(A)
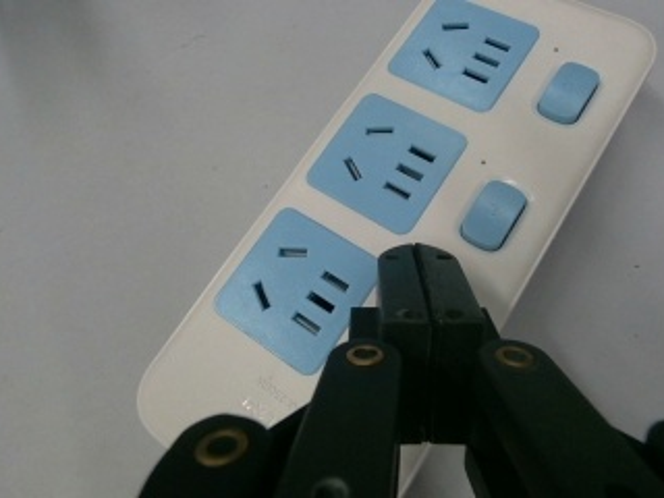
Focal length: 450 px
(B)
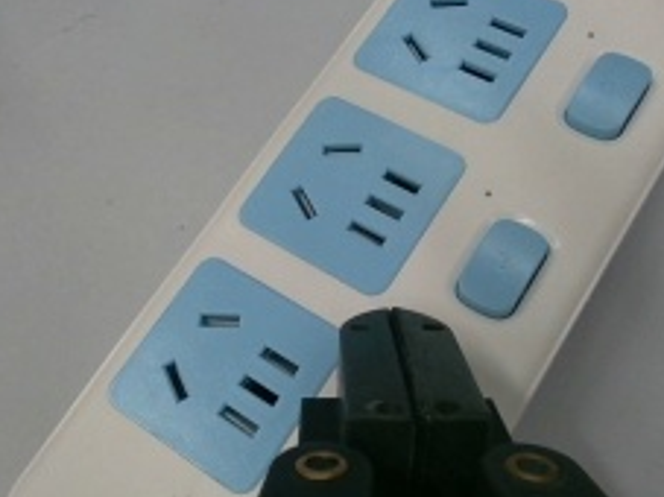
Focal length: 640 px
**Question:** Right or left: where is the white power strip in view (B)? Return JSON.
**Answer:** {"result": "right"}

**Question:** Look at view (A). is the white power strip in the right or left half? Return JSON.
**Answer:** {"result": "right"}

